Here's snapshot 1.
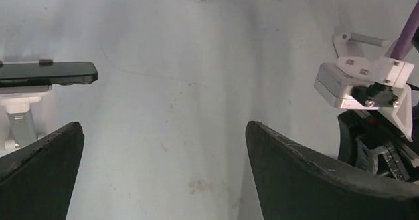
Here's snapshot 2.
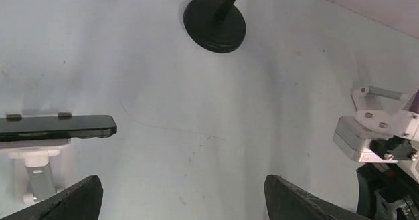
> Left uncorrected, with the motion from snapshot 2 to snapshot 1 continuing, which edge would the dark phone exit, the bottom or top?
Top
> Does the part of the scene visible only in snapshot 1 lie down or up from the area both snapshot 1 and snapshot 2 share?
Down
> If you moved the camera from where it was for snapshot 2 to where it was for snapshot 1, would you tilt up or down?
Down
